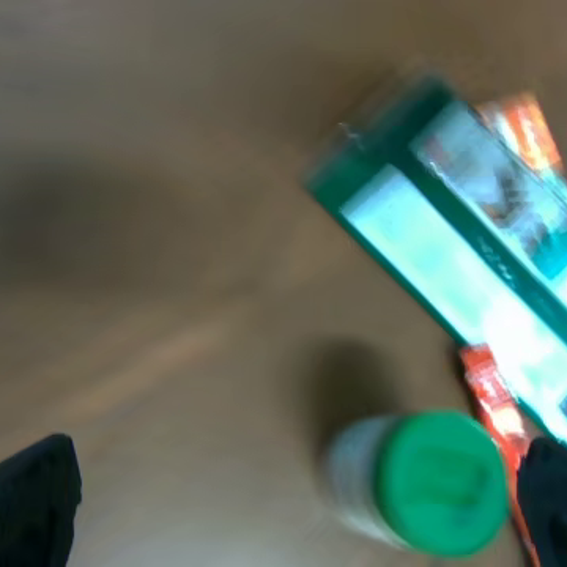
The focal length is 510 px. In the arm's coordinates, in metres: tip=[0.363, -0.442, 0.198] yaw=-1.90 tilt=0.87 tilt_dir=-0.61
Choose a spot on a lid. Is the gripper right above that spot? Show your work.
Lid: pixel (440, 470)
Going straight down, the gripper lands at: (174, 473)
Offset right in the picture ≈ 0.113 m
Offset up in the picture ≈ 0.001 m
Picture right, in the arm's axes = (cos(yaw), sin(yaw)) = (cos(-1.90), sin(-1.90)) = (-0.323, -0.946)
Picture up, in the arm's axes = (-sin(yaw), cos(yaw)) = (0.946, -0.323)
Move = offset right × picture right + offset up × picture up = 0.113 × (-0.323, -0.946) + 0.001 × (0.946, -0.323) = (-0.036, -0.107) m
Goal = tip + move = (0.363, -0.442) + (-0.036, -0.107) = (0.327, -0.549) m
Length of the move = √((-0.036)² + (-0.107)²) = 0.113 m
Lined up (within 0.02 m)? 0.113 ≥ 0.02, so no
